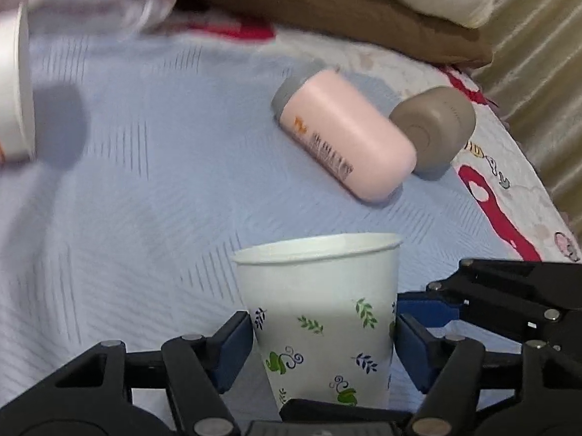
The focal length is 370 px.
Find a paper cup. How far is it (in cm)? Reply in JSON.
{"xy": [319, 300], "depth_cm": 11.9}
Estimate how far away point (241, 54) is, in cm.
31.8
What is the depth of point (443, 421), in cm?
6.1
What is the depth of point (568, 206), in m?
0.809
